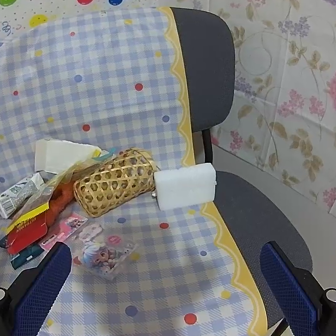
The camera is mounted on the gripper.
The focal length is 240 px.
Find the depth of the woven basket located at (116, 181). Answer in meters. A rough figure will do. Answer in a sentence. From where the picture was taken, the woven basket located at (116, 181) is about 0.39 meters away.
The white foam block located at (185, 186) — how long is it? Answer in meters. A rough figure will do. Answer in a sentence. The physical length of the white foam block located at (185, 186) comes to roughly 0.11 meters.
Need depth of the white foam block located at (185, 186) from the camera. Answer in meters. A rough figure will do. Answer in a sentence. The depth of the white foam block located at (185, 186) is 0.40 meters.
